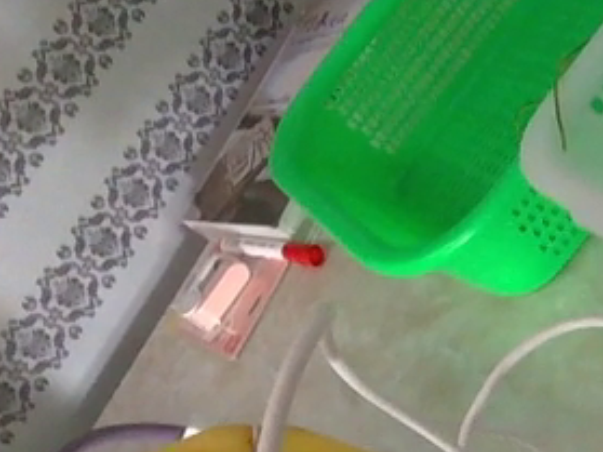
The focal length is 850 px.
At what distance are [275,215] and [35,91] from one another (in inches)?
11.36

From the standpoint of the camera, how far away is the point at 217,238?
2.579 feet

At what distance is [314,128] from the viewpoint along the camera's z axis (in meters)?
0.634

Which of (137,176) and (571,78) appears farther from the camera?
(137,176)

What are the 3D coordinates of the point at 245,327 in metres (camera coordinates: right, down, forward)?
(-0.047, 0.081, 0.701)

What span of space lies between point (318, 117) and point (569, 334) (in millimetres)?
252

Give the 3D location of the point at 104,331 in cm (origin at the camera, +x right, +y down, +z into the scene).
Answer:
(-20.1, 10.7, 86.9)

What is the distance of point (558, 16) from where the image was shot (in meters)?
0.617

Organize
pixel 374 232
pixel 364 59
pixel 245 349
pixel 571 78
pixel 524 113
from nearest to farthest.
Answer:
pixel 571 78 < pixel 374 232 < pixel 524 113 < pixel 364 59 < pixel 245 349

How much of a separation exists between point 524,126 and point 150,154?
423 mm

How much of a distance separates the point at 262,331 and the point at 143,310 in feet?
0.766

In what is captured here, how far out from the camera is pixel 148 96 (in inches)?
33.99

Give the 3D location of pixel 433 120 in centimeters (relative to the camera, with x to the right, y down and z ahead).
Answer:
(9.9, -8.1, 65.2)

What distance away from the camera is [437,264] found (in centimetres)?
43.5

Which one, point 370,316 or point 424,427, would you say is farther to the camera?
point 370,316

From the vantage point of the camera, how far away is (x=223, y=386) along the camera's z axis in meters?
0.683

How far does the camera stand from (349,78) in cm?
63.6

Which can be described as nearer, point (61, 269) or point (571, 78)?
point (571, 78)

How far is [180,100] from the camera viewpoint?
883 mm

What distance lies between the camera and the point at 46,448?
2.793 feet

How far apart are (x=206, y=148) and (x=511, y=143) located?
1.330 ft

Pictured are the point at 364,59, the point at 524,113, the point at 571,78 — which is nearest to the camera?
the point at 571,78

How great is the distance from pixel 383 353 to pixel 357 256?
0.382 ft
